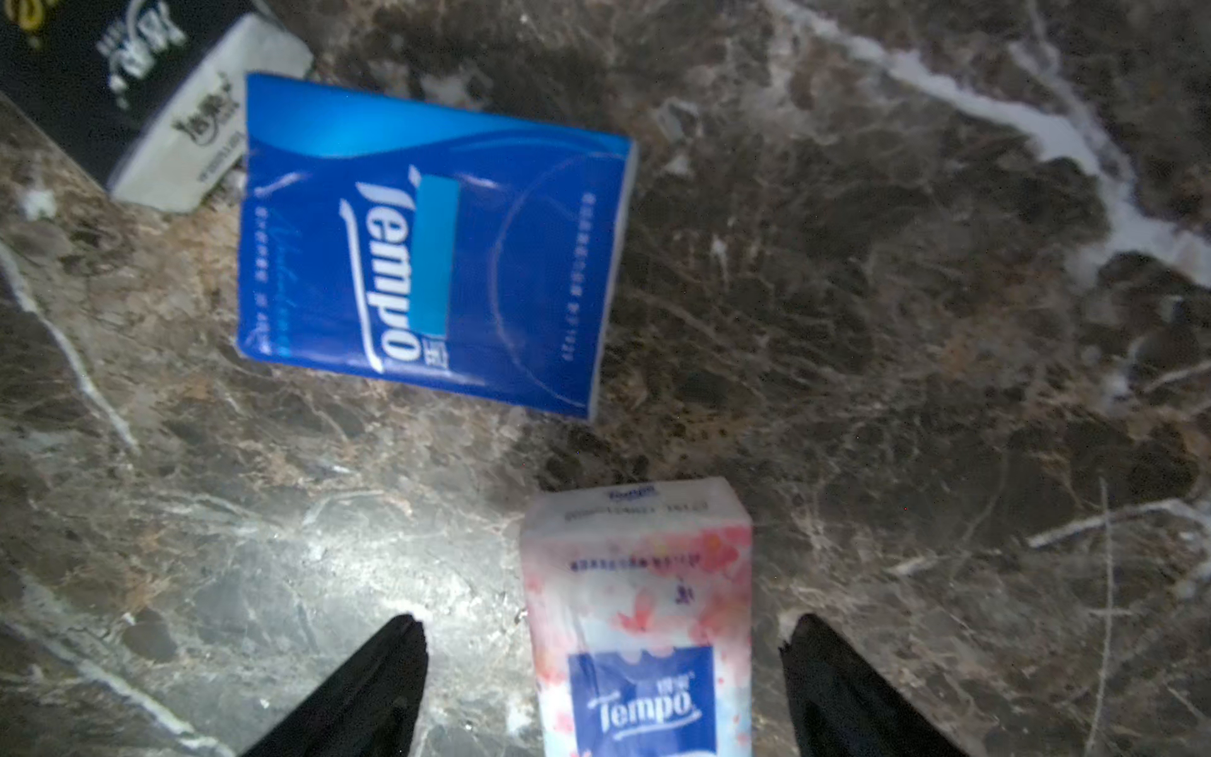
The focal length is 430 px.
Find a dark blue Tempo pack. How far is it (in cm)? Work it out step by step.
Pixel: (432, 241)
Endpoints: (242, 214), (613, 279)
Span in the image = sqrt((613 - 242)^2 + (279 - 214)^2) = 377 px
Physical span ≈ 7.2 cm
Distance = focal length * physical span / span in the image = 430 * 7.2 / 377 = 8.2 cm
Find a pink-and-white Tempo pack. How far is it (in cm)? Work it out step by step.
Pixel: (639, 623)
Endpoints: (527, 617), (751, 617)
Span in the image = 751 - 527 = 224 px
Physical span ≈ 5.2 cm
Distance = focal length * physical span / span in the image = 430 * 5.2 / 224 = 10.0 cm
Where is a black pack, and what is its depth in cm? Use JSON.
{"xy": [131, 86], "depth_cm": 8.5}
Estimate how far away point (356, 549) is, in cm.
12.4
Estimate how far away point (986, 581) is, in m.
0.125
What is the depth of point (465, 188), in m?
0.080
